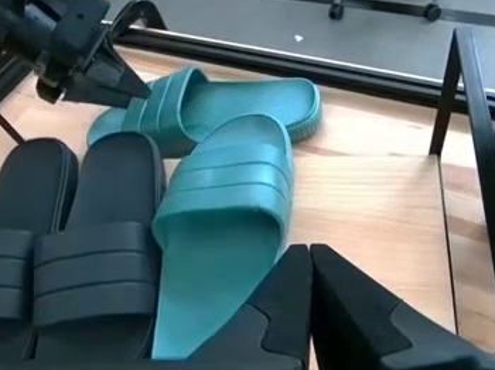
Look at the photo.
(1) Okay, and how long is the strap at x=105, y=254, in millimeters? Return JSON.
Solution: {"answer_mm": 89}
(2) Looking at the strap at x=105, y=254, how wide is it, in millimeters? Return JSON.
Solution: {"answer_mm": 43}
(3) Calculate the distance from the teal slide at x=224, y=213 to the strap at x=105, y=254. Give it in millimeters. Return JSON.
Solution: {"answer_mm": 92}
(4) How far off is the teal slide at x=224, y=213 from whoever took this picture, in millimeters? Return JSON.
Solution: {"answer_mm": 357}
